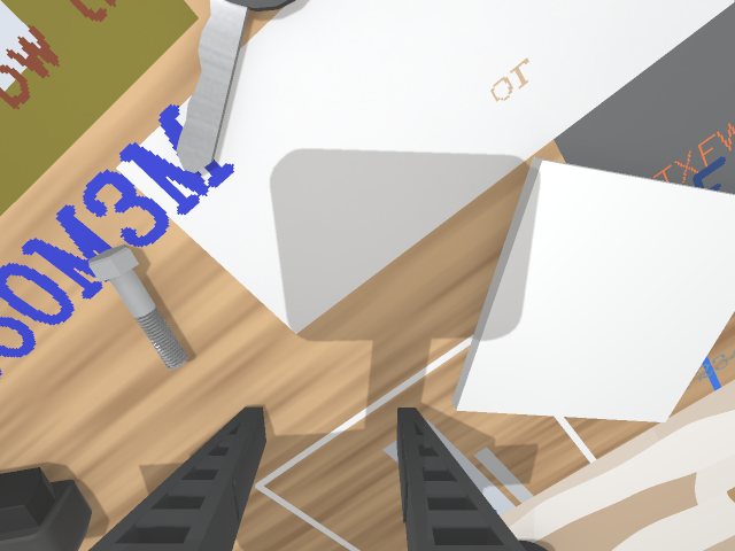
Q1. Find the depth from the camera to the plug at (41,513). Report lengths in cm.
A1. About 10.0 centimeters.

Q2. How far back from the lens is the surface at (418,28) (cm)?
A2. The surface at (418,28) sits about 7.6 centimeters away.

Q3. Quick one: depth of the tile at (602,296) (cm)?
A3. Approximately 10.2 centimeters.

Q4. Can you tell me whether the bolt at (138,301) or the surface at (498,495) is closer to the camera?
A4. Looks like the bolt at (138,301).

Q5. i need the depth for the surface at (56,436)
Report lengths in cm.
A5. About 10.5 centimeters.

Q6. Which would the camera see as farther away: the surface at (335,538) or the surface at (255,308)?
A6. The surface at (335,538), I'd say.

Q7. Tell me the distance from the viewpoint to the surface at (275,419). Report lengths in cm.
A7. It's 11.1 centimeters away.

